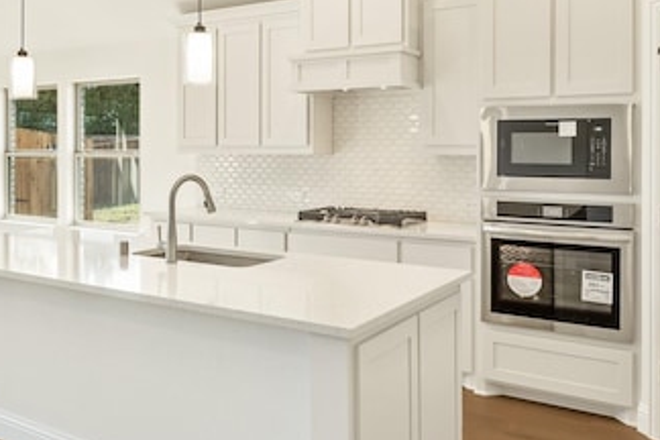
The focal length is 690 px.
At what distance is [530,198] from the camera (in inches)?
156

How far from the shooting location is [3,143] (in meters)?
7.39

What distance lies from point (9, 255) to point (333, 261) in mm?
1498

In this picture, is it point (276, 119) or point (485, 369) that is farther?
point (276, 119)

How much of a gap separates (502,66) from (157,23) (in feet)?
10.8

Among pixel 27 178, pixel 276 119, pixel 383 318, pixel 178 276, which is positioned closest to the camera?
pixel 383 318

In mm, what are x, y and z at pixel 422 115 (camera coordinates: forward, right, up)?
(4625, 606, 708)

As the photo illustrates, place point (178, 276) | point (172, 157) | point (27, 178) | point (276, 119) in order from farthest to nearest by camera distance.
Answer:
point (27, 178)
point (172, 157)
point (276, 119)
point (178, 276)

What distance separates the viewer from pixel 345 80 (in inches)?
182

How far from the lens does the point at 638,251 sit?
3753 mm

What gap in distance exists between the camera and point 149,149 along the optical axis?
630 cm

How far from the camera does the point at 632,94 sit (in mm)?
3703

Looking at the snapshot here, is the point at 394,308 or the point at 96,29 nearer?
the point at 394,308

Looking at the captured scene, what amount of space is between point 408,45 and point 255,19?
1.40 m

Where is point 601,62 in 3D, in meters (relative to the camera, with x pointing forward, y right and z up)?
(3.75, 1.43, 0.85)

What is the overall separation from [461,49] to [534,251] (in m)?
1.36

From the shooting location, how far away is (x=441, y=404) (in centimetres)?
286

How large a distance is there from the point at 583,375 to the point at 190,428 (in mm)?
2238

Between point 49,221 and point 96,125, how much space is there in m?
1.21

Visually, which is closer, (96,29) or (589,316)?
(589,316)

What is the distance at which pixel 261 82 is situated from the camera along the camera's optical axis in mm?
5185

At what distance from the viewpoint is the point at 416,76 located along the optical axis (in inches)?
180

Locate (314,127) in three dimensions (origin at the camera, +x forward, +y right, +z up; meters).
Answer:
(5.08, -0.12, 0.69)
